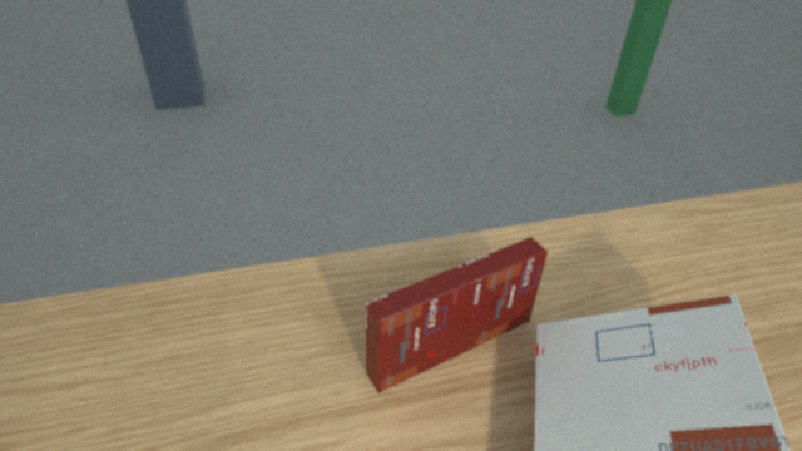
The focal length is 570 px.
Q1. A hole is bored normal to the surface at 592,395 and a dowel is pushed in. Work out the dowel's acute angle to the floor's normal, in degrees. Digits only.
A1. 27

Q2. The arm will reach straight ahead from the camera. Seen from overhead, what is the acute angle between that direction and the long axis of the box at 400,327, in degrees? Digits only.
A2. 59

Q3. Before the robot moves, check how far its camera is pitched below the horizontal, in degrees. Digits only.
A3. 40

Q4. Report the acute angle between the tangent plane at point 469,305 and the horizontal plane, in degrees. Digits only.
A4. 90

